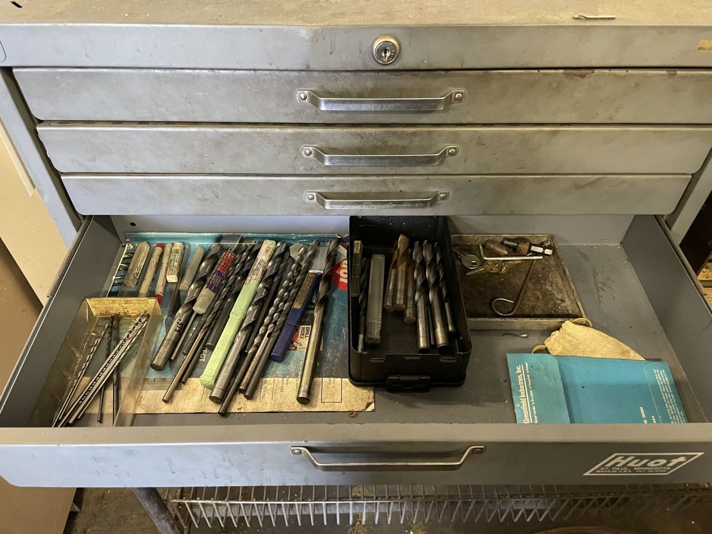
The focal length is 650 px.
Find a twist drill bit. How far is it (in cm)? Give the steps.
Location: (317, 325)
Edge pixels: (301, 403), (334, 238)
Apparent size = √((334 − 301)² + (403 − 238)²) = 168 px
Real size ≈ 12.9 cm
Distance = focal length × real size / apparent size = 650 × 12.9 / 168 = 49.9 cm
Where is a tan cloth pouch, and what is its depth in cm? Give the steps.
Location: (587, 343)
Edge pixels: (547, 338), (644, 358)
Apparent size = √((644 − 547)² + (358 − 338)²) = 99 px
Real size ≈ 7.6 cm
Distance = focal length × real size / apparent size = 650 × 7.6 / 99 = 49.9 cm
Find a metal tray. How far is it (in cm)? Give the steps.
Location: (537, 294)
Edge pixels: (458, 274), (582, 305)
Apparent size = √((582 − 458)² + (305 − 274)²) = 128 px
Real size ≈ 10.5 cm
Distance = focal length × real size / apparent size = 650 × 10.5 / 128 = 53.3 cm
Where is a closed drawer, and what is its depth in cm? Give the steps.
Location: (373, 195)
Edge pixels: (71, 195), (681, 195)
Apparent size = 681 − 71 = 610 px
Real size ≈ 47.1 cm
Distance = focal length × real size / apparent size = 650 × 47.1 / 610 = 50.2 cm
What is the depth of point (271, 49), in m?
0.416
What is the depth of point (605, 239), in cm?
57.6
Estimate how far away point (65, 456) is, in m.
0.395
